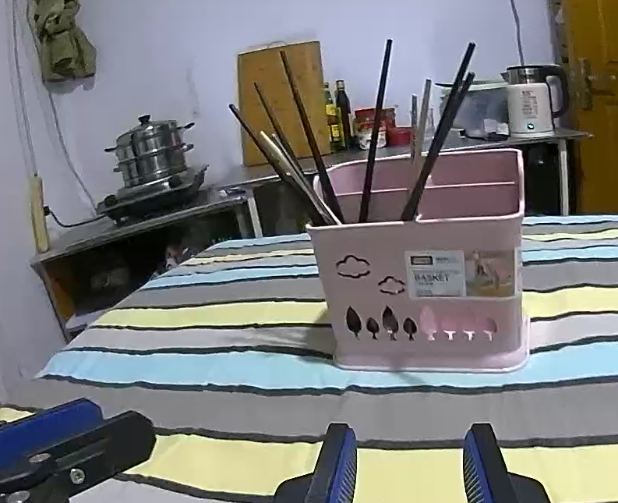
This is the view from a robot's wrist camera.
Question: The surface at 72,481 and the surface at 125,214: which is further from the camera?
Answer: The surface at 125,214

Question: In terms of depth, which comes first from the camera: the surface at 232,138 or the surface at 388,366?
Answer: The surface at 388,366

Question: At what distance from the camera does the surface at 393,196 appear (millimeters)?
Answer: Approx. 343 millimetres

Question: From the camera, how far is the surface at 514,129 (millimeters)?
Answer: Approx. 1406 millimetres

Question: Please report the distance between the lens and the surface at 261,428. Report lengths in millimeters.
Answer: Approx. 300 millimetres

Question: distance from the surface at 388,366 to the surface at 393,196 (millimeters)?
Answer: Approx. 123 millimetres

